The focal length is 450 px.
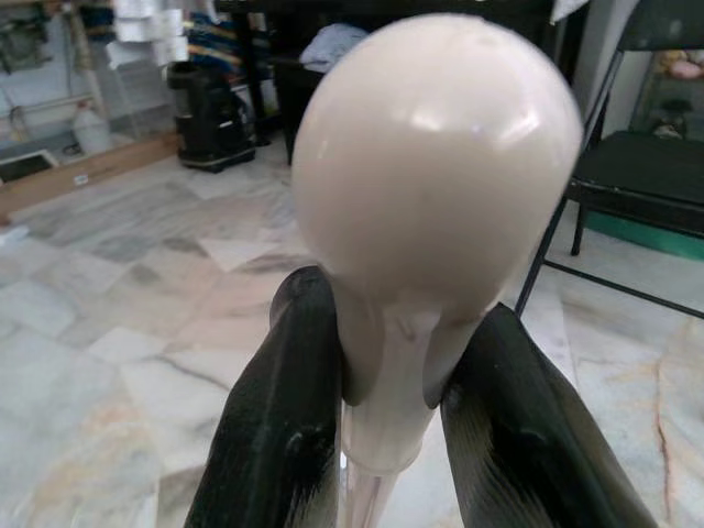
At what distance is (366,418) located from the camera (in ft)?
0.284

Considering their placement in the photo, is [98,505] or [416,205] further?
[98,505]

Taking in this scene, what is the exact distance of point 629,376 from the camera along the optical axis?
937 millimetres

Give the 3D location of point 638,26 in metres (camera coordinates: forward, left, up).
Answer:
(0.922, -0.585, 0.483)

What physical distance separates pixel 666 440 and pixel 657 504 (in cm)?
13.4

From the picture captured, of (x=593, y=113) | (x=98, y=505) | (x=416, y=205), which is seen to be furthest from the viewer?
(x=593, y=113)

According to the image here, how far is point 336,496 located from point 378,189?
0.159 feet

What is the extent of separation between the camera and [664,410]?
2.865ft

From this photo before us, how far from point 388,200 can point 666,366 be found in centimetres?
113.7

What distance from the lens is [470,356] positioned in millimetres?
70

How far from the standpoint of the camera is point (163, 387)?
974mm

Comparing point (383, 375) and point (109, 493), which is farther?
point (109, 493)

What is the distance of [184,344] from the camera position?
3.541ft

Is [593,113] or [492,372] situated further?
[593,113]

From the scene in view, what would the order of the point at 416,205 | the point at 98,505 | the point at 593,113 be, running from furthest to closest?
1. the point at 593,113
2. the point at 98,505
3. the point at 416,205

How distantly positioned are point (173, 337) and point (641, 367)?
1.073m

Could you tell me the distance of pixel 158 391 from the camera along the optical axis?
3.179 ft

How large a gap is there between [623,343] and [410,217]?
114.6 cm

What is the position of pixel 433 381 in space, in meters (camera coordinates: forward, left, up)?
(0.074, -0.013, -0.020)

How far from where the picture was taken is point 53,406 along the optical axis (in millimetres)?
950

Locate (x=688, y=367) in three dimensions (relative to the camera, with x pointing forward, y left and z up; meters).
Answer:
(0.950, -0.710, -0.227)

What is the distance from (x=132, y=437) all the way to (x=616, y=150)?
1.134 meters

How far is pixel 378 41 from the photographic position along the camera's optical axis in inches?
2.41
